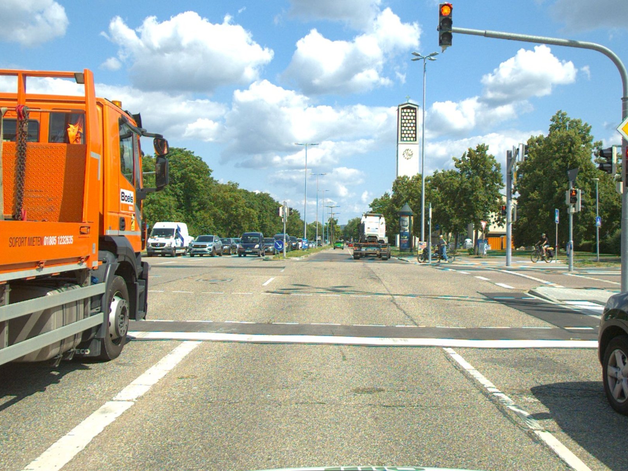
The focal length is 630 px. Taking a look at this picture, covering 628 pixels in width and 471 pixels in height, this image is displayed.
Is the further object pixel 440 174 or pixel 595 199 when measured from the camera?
pixel 440 174

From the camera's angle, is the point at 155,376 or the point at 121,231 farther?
the point at 121,231

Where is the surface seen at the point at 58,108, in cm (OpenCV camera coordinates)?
(-284, -135, 717)

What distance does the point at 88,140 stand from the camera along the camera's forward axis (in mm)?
7177

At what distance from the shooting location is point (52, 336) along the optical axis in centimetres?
547

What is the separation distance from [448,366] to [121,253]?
12.8ft

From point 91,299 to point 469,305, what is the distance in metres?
8.79

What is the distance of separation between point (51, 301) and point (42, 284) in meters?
0.61

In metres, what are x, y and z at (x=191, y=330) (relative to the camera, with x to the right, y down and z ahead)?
(-1.79, 1.32, 9.40)

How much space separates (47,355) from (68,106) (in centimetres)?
288

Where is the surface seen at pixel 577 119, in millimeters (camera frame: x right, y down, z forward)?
(25319, -10660, 59947)

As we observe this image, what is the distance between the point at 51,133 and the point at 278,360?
3519 millimetres

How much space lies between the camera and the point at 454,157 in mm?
58659

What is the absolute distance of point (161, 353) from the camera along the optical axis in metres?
7.65

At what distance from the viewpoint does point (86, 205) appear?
6486 mm

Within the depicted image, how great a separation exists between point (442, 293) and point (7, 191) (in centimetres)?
1112

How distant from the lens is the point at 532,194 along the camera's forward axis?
222 ft

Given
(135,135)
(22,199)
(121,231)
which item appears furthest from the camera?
(135,135)

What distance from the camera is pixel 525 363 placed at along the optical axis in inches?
291

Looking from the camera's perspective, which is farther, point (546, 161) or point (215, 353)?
point (546, 161)

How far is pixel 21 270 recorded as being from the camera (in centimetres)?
486

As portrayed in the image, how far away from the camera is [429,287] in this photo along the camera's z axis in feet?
56.4

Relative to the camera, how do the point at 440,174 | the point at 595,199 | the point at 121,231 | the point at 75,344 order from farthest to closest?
the point at 440,174, the point at 595,199, the point at 121,231, the point at 75,344
